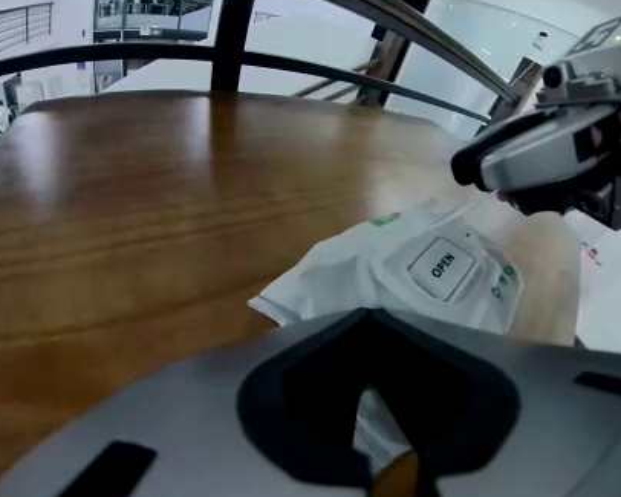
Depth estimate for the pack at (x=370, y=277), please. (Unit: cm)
12.6 cm
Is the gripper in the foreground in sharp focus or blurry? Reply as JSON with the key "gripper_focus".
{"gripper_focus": "blurry"}
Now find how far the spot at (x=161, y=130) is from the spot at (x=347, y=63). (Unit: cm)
230.6 cm
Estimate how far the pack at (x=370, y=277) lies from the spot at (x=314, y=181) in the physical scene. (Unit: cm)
15.2 cm
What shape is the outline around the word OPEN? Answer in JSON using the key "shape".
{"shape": "rounded rectangle"}
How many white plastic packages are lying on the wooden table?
There is one white plastic package on the table.
